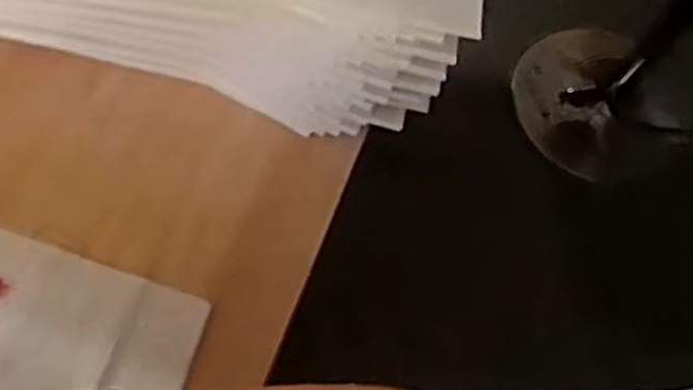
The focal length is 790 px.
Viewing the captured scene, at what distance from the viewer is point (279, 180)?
2.291 feet

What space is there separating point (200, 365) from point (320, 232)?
0.148 metres

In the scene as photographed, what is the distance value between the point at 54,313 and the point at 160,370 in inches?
3.92

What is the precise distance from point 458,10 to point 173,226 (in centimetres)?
30.9

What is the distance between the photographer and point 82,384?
616mm

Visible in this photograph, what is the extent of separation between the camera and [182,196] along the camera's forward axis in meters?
0.701

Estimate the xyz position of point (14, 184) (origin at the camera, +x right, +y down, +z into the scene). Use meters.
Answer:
(-0.304, -0.008, 0.698)

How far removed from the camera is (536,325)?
1518 mm

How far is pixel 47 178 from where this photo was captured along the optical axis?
2.310ft

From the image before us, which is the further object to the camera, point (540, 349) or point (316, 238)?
point (540, 349)

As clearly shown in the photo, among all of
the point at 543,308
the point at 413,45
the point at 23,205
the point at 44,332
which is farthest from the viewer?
the point at 543,308

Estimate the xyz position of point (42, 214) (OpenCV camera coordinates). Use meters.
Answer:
(-0.276, 0.018, 0.697)

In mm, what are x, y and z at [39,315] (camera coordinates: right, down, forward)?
(-251, 99, 633)

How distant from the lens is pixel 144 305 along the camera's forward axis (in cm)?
64.2

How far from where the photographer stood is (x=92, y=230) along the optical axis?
69.7 cm

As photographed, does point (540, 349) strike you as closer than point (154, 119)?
No

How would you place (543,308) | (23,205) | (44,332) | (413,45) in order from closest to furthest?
1. (413,45)
2. (44,332)
3. (23,205)
4. (543,308)

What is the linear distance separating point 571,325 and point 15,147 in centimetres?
107.3

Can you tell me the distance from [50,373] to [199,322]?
4.85 inches

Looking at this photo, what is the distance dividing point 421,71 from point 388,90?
1.28 inches

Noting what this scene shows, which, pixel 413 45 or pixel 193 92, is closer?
pixel 413 45

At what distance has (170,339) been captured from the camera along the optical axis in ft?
2.093

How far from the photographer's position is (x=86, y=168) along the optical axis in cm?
70.8
